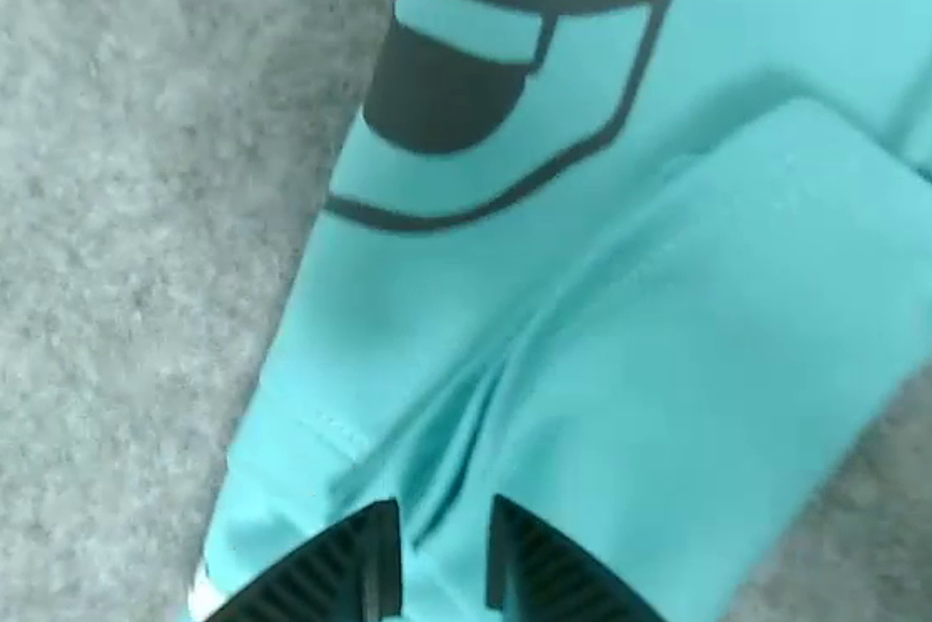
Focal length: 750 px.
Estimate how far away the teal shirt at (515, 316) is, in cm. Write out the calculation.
Real size ≈ 11.9 cm
Edge pixels: (309, 241), (854, 440)
Apparent size = √((854 - 309)² + (440 - 241)²) = 580 px
Distance from the camera = focal length · real size / apparent size = 750 · 11.9 / 580 = 15.4 cm
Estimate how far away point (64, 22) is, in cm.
16.3
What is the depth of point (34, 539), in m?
0.20
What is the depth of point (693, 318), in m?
0.15
